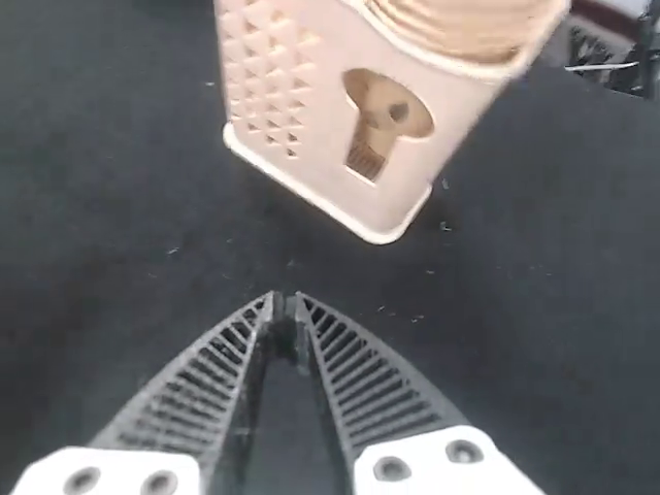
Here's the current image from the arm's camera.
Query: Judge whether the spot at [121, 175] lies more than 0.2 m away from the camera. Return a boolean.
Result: True
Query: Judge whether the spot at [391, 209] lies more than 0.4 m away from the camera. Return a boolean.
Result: False
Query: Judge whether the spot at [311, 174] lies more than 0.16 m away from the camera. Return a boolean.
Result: True
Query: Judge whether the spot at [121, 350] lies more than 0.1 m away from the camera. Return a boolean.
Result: True
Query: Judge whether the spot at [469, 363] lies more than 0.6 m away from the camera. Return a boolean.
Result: False
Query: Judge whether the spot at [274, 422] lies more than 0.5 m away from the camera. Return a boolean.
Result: False
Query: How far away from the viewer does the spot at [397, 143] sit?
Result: It's 0.227 m away.
